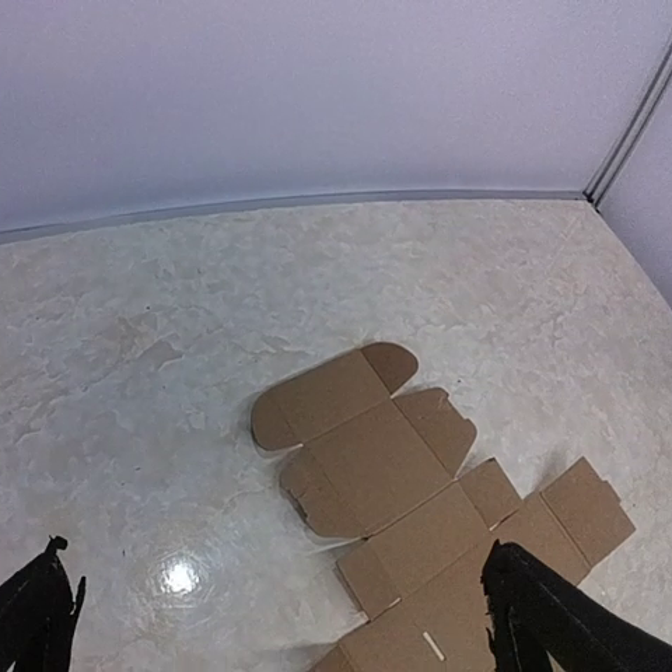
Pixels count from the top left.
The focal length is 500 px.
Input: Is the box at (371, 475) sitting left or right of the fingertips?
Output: Right.
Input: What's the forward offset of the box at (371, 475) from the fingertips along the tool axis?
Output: 25.8 cm.
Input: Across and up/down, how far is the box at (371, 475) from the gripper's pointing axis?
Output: Right: 8.7 cm and down: 20.5 cm.
